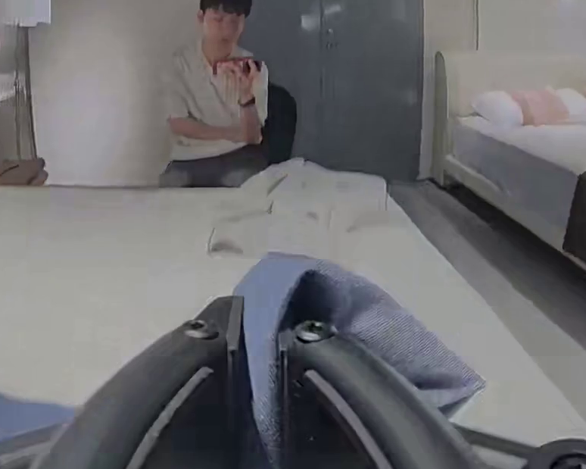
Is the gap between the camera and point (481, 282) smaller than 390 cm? Yes.
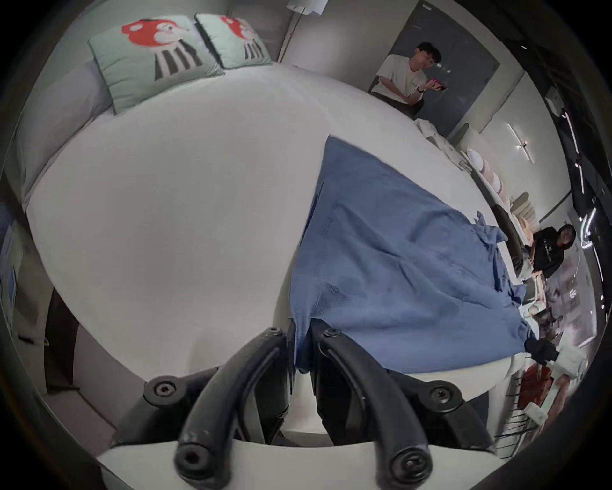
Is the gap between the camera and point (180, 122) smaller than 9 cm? No.
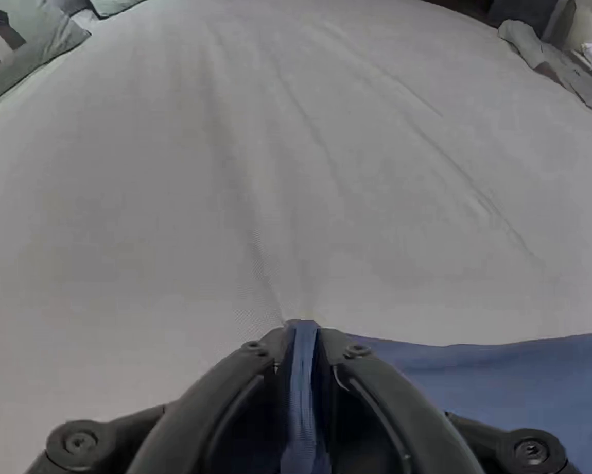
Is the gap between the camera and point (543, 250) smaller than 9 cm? No.
